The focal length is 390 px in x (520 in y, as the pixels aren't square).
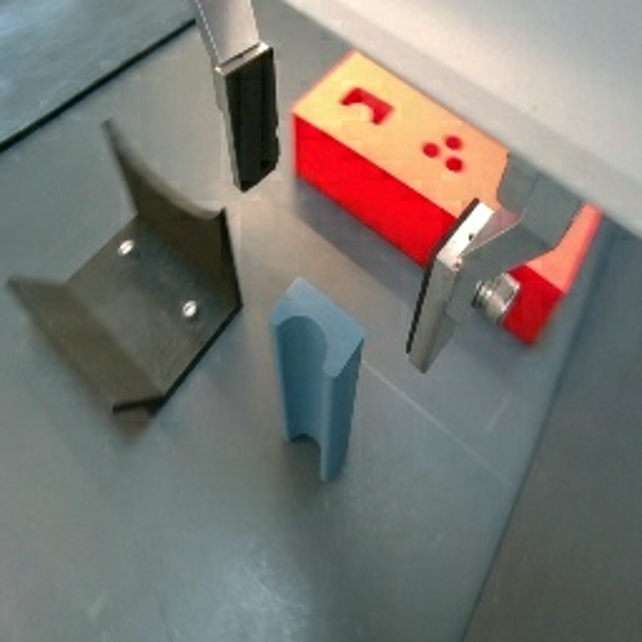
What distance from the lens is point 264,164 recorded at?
0.145 m

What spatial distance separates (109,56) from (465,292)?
1.556ft

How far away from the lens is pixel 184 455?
0.249 metres

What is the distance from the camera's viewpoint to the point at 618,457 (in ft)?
0.674

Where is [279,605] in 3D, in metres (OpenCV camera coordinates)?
(-0.018, 0.117, 0.212)

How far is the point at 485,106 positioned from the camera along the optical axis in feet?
0.229

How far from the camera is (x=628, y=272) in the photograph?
28.5 cm

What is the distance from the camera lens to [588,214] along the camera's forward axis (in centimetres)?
27.2

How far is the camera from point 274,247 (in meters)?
0.327

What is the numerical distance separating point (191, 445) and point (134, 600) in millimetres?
71

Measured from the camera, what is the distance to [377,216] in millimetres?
322

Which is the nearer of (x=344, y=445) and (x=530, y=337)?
(x=344, y=445)

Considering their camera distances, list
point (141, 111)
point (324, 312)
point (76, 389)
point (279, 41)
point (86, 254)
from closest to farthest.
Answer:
point (324, 312) → point (76, 389) → point (86, 254) → point (141, 111) → point (279, 41)

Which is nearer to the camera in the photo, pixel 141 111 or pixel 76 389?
pixel 76 389

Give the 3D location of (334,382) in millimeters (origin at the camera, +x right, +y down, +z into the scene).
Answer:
(9, 19, 164)

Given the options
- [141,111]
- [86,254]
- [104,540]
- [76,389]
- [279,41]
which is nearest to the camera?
[104,540]

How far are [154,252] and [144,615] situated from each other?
19.6cm

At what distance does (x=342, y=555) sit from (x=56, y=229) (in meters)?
0.310

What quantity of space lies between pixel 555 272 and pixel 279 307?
18.6 centimetres

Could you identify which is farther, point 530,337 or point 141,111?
point 141,111

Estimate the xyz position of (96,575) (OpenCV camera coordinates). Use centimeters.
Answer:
(-12.3, 10.8, 21.9)

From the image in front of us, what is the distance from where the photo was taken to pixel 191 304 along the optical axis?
0.932ft

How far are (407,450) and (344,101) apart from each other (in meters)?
0.224
